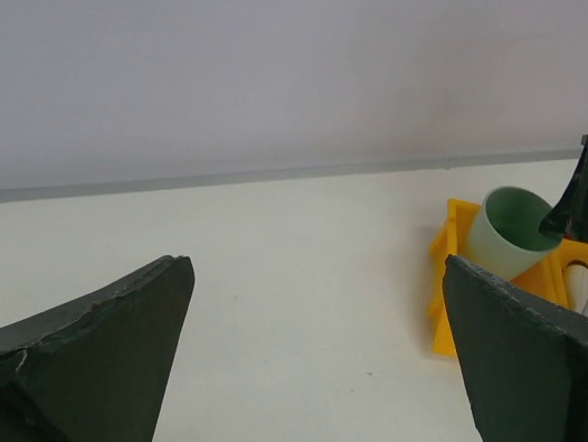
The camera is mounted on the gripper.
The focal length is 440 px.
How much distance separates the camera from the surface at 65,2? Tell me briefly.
Somewhere near 429 millimetres.
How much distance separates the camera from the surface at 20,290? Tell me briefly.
Somewhere near 507 millimetres.
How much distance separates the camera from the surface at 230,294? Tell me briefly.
Somewhere near 520 millimetres.
